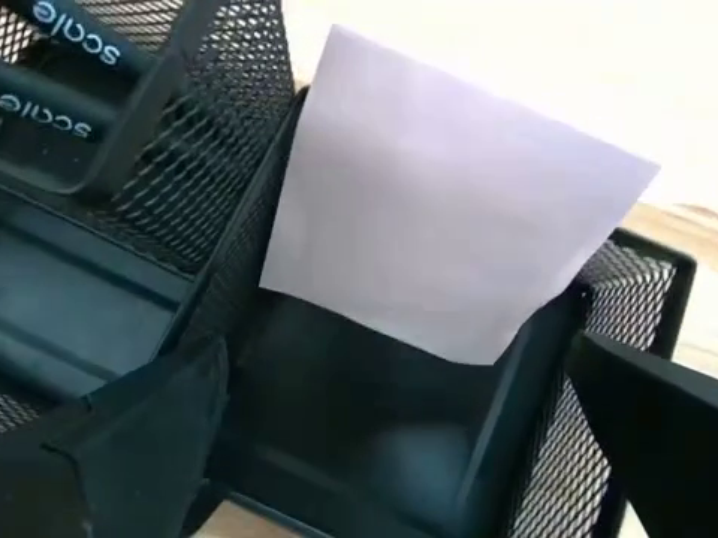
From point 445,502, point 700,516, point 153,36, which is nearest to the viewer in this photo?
point 700,516

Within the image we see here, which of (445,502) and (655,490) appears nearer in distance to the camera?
(655,490)

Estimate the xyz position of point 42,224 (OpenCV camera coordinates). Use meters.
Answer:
(-0.104, -0.014, 0.159)

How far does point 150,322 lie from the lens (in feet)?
0.509

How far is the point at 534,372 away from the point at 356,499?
0.070m

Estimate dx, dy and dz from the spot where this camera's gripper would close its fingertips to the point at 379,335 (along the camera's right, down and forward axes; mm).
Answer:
(-4, 3, 51)

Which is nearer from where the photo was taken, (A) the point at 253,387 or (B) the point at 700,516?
(B) the point at 700,516

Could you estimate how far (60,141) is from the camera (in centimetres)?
16.6

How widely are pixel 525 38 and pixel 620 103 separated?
4.4 centimetres

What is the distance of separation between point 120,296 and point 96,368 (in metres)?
0.023

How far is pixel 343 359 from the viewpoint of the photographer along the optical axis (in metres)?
0.158

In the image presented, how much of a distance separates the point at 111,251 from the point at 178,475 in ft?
0.322

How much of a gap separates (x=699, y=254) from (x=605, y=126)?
5.8cm

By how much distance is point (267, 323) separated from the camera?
0.159 meters

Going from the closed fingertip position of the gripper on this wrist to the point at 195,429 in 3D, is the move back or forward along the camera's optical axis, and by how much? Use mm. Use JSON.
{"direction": "back", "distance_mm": 19}

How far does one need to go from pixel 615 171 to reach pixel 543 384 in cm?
7.4

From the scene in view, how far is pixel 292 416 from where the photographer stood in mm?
153

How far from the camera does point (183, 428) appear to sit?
85 mm

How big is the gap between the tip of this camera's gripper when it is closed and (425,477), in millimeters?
64

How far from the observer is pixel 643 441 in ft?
0.272

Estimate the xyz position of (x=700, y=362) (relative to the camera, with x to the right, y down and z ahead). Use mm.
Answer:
(117, 32, 165)

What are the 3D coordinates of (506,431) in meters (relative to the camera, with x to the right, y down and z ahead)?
(0.048, 0.053, 0.156)

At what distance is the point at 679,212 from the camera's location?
0.176 m

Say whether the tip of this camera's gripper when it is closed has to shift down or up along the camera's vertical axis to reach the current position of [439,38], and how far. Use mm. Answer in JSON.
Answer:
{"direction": "up", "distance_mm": 106}

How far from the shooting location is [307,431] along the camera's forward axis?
0.152 meters

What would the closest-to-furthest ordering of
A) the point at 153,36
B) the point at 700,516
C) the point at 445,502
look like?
the point at 700,516
the point at 445,502
the point at 153,36
